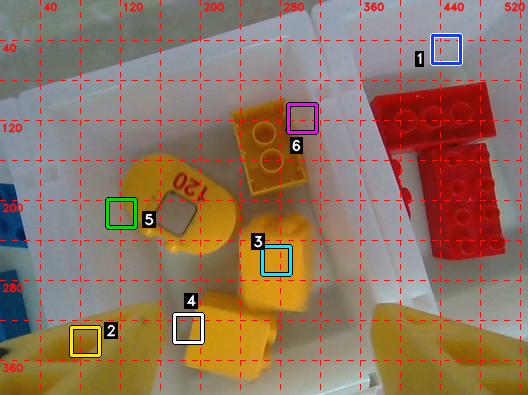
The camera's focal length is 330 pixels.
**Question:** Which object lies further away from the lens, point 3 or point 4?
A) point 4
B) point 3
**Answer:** A)

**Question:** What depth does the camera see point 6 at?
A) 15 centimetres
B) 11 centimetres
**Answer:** A)

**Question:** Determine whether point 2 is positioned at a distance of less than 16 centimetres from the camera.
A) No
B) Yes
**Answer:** B)

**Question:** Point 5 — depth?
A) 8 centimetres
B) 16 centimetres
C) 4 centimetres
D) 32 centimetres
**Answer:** B)

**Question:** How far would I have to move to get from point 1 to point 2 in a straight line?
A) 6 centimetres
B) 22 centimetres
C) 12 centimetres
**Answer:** B)

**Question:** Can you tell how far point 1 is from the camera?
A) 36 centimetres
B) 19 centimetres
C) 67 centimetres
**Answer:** B)

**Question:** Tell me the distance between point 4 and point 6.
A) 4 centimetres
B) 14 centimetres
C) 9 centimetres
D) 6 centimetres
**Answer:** B)

